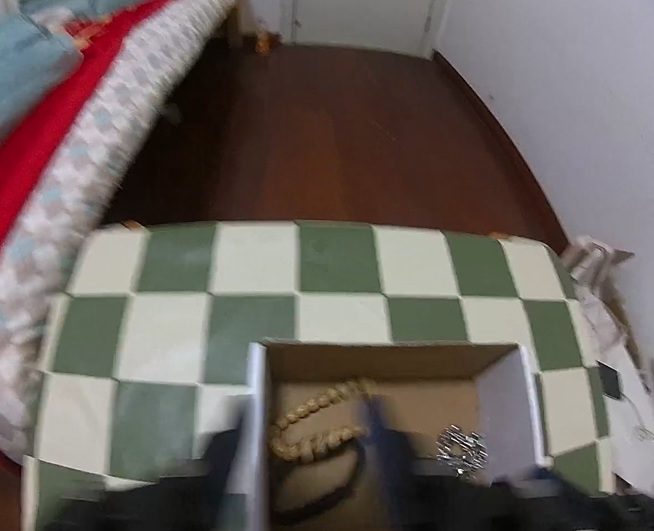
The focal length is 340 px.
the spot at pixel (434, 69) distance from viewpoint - 70.5 in
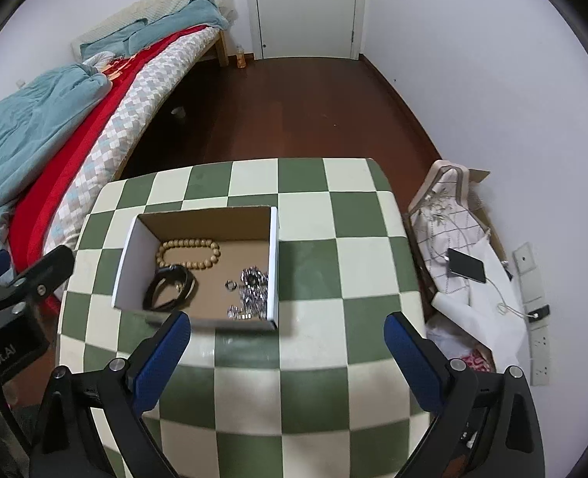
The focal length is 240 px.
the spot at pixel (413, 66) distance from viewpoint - 38.3 in
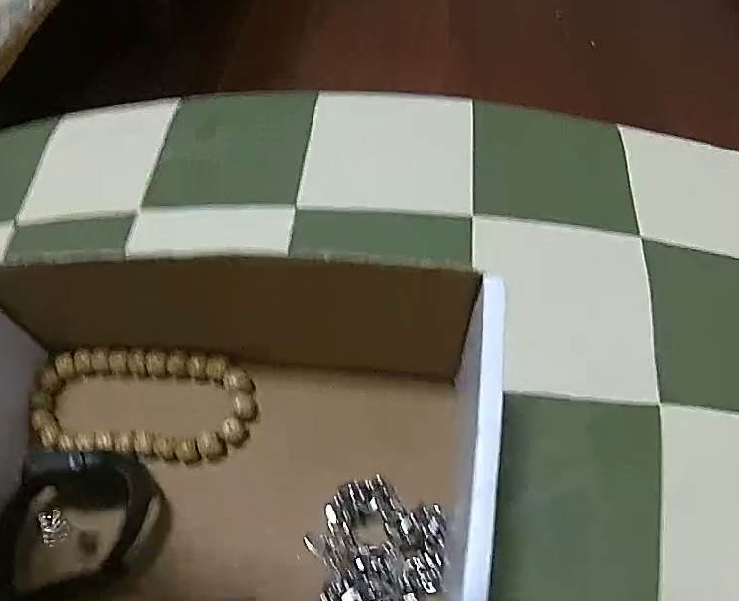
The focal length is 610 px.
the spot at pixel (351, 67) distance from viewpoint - 39.7 in
